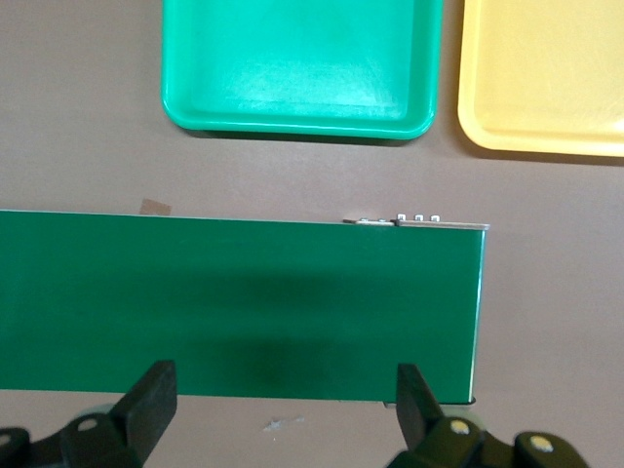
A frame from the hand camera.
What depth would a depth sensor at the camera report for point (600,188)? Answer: ~0.379 m
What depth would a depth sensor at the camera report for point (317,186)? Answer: ~0.375 m
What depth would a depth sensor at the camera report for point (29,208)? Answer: ~0.372 m
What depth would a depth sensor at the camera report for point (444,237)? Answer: ~0.311 m
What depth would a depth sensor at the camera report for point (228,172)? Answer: ~0.373 m
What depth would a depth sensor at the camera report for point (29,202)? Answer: ~0.372 m
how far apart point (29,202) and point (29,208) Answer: ~0.006 m
